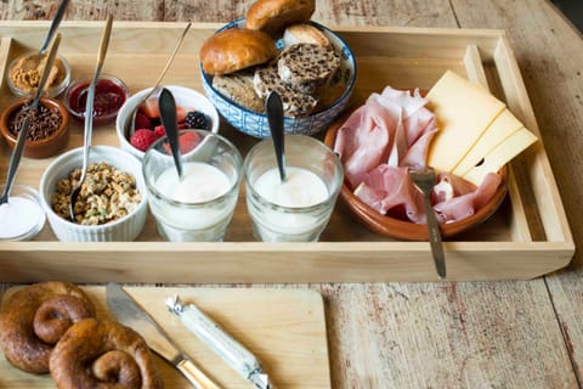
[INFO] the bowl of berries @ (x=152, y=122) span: 3.7 inches
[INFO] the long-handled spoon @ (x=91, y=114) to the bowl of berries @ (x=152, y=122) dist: 2.5 inches
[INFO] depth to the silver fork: 35.7 inches
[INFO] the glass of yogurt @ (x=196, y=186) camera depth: 36.0 inches
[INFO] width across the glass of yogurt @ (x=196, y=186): 3.1 inches
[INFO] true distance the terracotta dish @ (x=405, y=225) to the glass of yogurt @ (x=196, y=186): 7.1 inches
